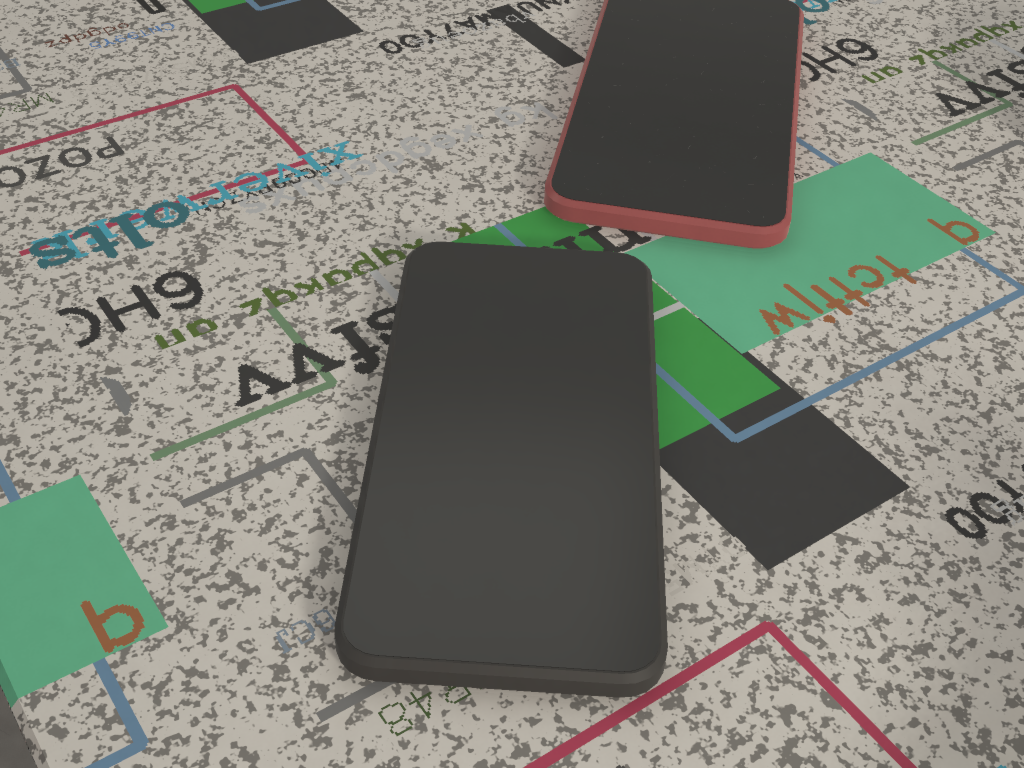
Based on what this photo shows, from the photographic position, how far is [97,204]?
0.389 meters

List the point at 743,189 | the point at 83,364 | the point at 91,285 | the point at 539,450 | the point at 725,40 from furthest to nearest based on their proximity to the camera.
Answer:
the point at 725,40
the point at 743,189
the point at 91,285
the point at 83,364
the point at 539,450

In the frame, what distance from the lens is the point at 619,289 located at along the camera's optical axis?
354 mm

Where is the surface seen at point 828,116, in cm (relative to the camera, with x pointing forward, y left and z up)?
(44.2, -11.2, 9.5)

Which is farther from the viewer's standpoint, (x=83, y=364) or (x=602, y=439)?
(x=83, y=364)

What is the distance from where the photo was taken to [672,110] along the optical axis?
1.397 ft

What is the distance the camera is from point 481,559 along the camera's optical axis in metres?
0.281

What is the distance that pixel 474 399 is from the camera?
31.9 cm

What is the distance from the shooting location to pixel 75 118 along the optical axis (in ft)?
1.393

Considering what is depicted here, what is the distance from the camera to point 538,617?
10.64 inches

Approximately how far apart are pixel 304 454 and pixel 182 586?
1.87 inches

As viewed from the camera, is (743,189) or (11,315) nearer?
(11,315)

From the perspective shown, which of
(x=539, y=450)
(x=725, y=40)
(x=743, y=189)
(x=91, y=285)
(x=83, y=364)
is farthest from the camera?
(x=725, y=40)

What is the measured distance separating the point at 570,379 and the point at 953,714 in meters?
0.122

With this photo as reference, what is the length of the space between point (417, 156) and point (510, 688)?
20.8cm

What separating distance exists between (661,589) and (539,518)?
33 mm

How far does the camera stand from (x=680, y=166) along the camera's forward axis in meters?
0.401

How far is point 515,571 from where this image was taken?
27.9 centimetres

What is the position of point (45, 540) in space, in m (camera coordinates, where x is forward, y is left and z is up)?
(0.292, 0.109, -0.036)

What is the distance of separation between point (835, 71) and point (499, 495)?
0.834 ft

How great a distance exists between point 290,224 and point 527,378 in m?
0.105

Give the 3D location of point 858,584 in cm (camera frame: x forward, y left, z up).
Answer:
(29.0, -8.0, -4.7)

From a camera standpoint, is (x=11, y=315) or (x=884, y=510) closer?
(x=884, y=510)
